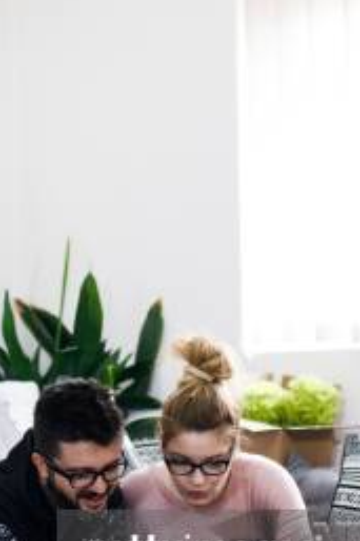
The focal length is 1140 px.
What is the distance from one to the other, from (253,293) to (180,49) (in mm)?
940

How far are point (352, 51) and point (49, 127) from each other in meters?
1.24

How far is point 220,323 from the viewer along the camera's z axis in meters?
4.04

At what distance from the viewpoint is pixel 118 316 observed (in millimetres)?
4249

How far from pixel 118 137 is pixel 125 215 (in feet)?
0.98

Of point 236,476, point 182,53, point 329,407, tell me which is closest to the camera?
point 236,476

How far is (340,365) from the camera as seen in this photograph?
3823 millimetres

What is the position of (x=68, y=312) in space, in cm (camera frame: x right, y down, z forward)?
(-43, 16, 438)

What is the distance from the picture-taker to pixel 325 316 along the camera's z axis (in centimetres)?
391

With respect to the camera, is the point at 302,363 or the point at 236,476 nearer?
the point at 236,476

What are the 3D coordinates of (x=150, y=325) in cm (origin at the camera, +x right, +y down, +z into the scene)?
(-11, 20, 409)

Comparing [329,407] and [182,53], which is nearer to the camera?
[329,407]

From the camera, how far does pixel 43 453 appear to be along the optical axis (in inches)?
76.0

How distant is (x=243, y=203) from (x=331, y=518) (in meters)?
1.34

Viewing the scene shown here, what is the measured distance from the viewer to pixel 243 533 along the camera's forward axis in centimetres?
204

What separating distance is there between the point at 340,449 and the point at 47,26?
6.69 ft

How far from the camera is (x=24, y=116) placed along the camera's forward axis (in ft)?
14.9

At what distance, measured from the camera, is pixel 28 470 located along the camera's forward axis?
6.51 feet

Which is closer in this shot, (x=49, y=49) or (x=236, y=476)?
(x=236, y=476)

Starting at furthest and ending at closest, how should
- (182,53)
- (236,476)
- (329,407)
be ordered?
1. (182,53)
2. (329,407)
3. (236,476)

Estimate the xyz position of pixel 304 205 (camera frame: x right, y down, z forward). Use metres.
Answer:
(0.43, -0.22, 3.99)

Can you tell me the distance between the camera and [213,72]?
4156 mm

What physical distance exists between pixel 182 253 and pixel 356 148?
732 mm
